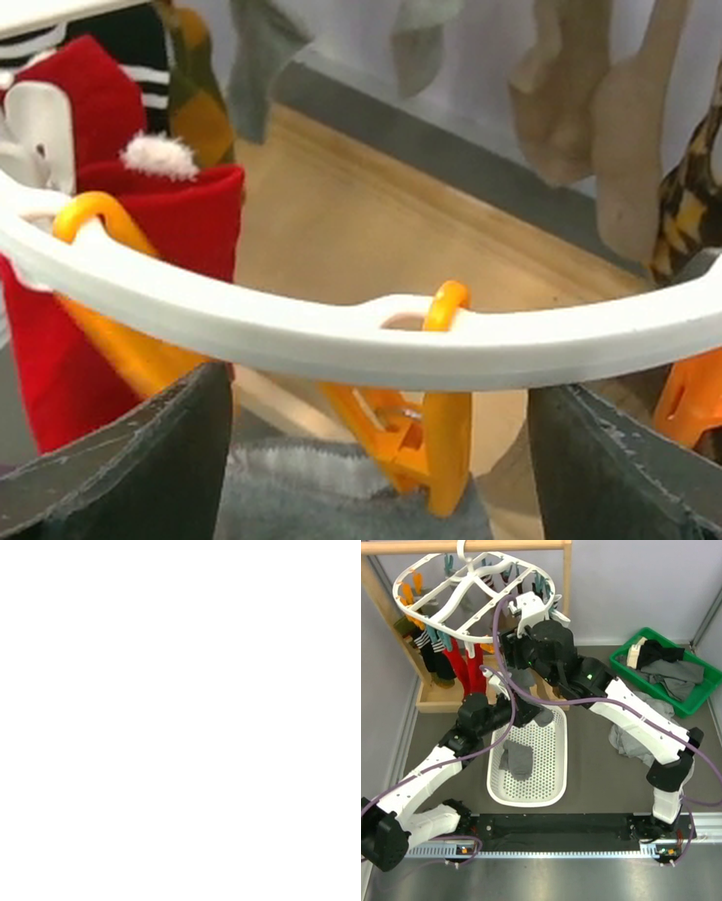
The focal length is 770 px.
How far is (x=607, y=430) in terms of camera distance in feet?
0.342

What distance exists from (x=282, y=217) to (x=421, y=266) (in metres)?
0.135

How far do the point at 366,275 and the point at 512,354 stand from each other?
1.749ft

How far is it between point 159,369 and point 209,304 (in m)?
0.040

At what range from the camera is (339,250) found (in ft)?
2.201

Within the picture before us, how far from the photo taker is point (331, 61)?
0.806 metres

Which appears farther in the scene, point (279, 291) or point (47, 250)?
point (279, 291)

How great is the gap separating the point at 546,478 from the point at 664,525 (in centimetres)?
5.3

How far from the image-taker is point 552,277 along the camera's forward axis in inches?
24.66

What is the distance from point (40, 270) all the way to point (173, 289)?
0.025m

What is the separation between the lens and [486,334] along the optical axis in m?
0.121

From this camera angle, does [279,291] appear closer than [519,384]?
No

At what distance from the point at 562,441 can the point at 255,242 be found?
0.581m

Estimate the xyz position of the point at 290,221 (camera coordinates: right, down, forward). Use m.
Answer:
(-0.062, -0.044, 0.692)

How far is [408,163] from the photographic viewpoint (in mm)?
722

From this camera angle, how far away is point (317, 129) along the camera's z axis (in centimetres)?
70.4

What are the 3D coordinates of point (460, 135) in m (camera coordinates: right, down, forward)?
(0.096, -0.130, 0.736)

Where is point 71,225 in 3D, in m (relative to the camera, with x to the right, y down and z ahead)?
(-0.048, -0.007, 0.128)

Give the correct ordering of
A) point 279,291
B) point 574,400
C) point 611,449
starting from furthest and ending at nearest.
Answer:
point 279,291
point 574,400
point 611,449

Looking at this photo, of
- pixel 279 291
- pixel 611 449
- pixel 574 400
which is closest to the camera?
pixel 611 449

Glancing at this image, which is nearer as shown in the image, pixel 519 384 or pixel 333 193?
pixel 519 384

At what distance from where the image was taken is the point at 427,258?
65.9cm

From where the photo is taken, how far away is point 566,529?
0.114m
